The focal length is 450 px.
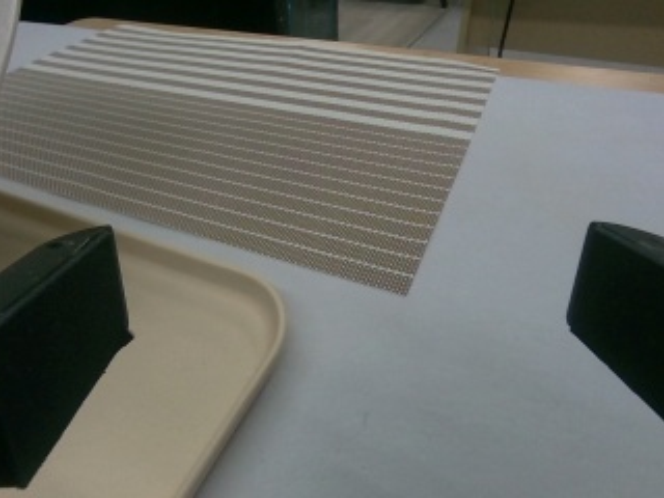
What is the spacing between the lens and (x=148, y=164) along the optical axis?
301mm

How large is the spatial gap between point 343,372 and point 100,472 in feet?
0.305

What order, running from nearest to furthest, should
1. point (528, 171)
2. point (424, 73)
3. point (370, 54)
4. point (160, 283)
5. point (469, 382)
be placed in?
1. point (469, 382)
2. point (160, 283)
3. point (528, 171)
4. point (424, 73)
5. point (370, 54)

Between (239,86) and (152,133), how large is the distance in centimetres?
10.0

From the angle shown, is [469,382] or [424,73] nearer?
[469,382]

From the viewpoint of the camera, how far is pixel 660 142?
301 mm

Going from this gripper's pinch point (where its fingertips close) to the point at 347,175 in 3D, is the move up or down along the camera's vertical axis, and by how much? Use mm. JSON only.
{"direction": "up", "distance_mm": 53}

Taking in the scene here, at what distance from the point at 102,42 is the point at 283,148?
339 millimetres

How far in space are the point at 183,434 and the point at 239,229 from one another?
0.117m

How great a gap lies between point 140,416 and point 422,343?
0.114m

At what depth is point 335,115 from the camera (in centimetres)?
34.6

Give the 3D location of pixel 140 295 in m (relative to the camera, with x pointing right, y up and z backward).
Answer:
(-0.090, -0.022, -0.208)

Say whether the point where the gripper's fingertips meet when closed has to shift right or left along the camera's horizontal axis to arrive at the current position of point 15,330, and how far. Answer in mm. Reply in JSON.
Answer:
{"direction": "left", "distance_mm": 47}

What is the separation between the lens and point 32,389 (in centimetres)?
6.1

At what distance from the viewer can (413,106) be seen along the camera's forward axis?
1.154 feet

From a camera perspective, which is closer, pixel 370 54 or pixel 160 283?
pixel 160 283

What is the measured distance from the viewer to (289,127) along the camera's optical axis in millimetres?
333

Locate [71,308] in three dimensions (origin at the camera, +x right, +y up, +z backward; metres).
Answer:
(-0.041, -0.009, -0.069)

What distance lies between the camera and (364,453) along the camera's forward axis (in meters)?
0.156

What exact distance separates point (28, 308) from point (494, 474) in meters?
0.146

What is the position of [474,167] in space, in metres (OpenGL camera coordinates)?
(0.089, 0.051, -0.286)

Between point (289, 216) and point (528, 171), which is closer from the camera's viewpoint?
point (289, 216)

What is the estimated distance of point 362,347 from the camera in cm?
18.9

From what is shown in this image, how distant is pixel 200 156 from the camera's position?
30.6 centimetres

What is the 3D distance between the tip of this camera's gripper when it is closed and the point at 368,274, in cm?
10.7

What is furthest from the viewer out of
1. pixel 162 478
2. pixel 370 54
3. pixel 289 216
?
pixel 370 54

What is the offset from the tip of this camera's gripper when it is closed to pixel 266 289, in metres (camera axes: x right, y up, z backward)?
(-0.033, -0.011, -0.080)
